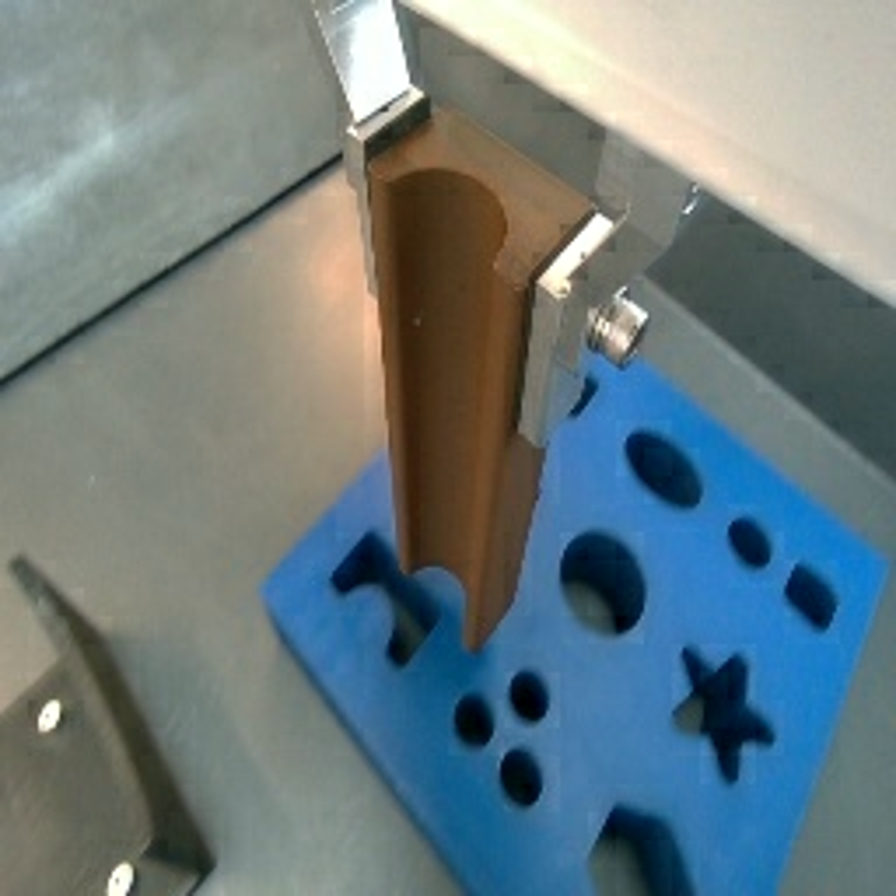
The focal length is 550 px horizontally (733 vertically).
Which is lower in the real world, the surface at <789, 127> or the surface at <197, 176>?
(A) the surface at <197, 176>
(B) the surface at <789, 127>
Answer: A
